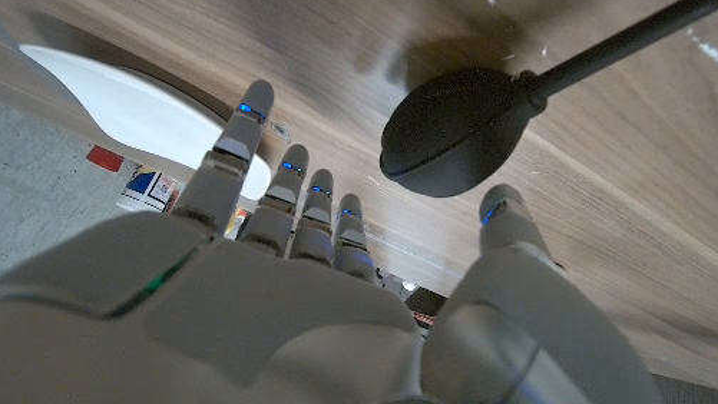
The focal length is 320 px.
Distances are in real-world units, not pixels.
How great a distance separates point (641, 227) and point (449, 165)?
17.5cm

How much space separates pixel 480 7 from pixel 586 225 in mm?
195

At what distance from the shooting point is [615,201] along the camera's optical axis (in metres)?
0.196

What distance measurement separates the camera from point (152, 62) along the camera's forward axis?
0.253m

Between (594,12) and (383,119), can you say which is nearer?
(594,12)

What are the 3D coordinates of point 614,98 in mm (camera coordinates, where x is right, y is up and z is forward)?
(111, 42, 132)

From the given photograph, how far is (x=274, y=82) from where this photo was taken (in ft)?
0.710

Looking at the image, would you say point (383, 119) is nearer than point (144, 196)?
Yes

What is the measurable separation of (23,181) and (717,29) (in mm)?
1110

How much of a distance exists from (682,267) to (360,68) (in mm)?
286

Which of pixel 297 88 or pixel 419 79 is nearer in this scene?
pixel 419 79

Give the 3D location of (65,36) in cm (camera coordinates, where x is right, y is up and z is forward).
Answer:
(-24.3, 12.7, 26.8)

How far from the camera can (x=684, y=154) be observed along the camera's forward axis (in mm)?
144

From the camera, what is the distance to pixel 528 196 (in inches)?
9.07

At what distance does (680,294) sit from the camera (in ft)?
0.950

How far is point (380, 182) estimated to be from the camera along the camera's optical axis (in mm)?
306

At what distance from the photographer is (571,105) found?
0.471 ft
